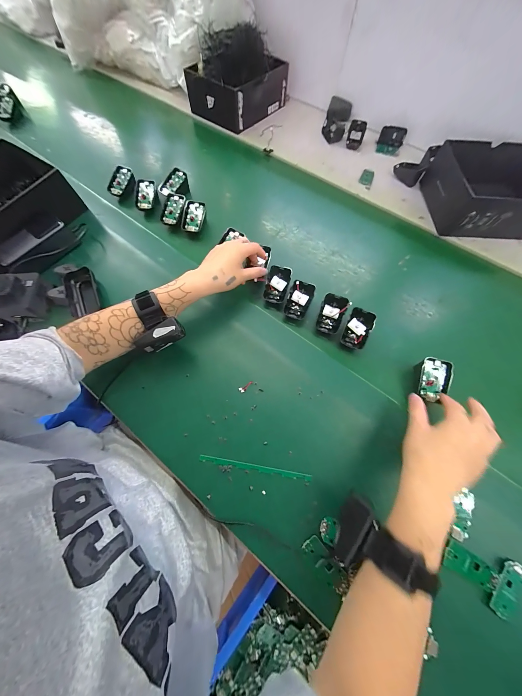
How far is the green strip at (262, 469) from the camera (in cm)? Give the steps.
Endpoints: (199, 458), (311, 479)
True size ≈ 16.8 cm
Size in the image = √((311 − 199)² + (479 − 458)²) = 114 px
Focal length ≈ 230 px
Depth = focal length × true size ÷ size in the image = 230 × 16.8 ÷ 114 = 33.9 cm
